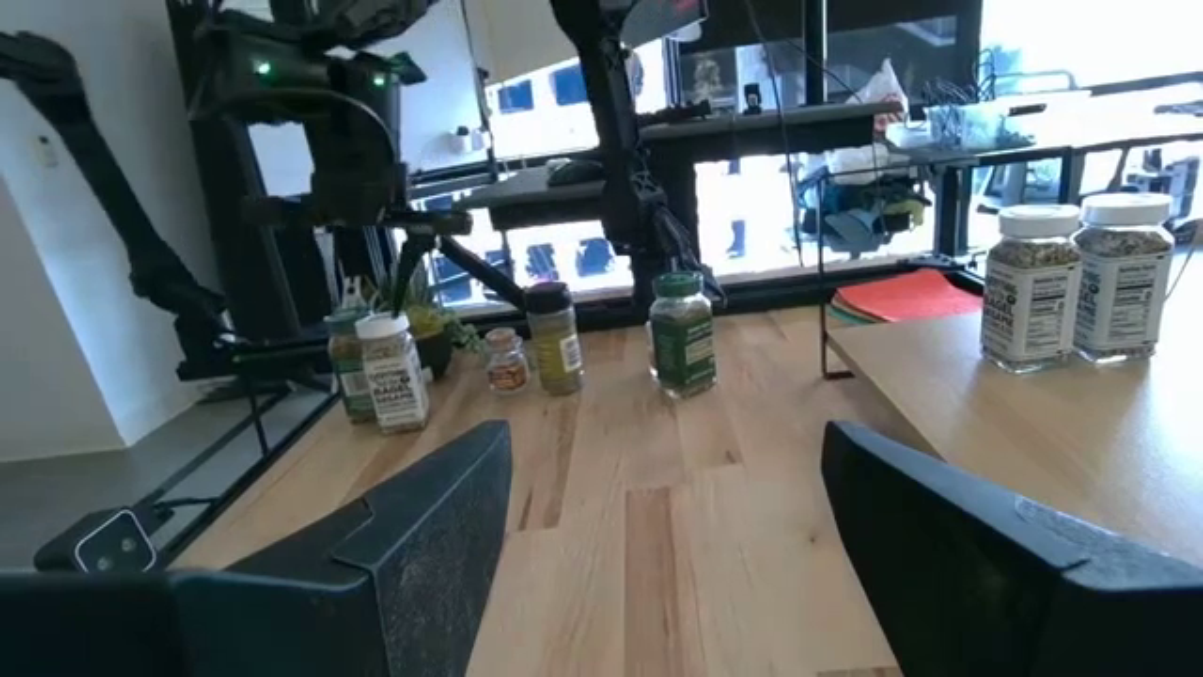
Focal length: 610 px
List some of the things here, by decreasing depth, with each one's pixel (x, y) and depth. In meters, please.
- red folder: [918, 294], 0.682 m
- small glass jar: [508, 371], 0.611 m
- small glass jar: [344, 350], 0.573 m
- small glass jar: [549, 311], 0.572 m
- white-lidded spice jar: [391, 363], 0.548 m
- small glass jar: [1032, 286], 0.392 m
- small glass jar: [1124, 243], 0.386 m

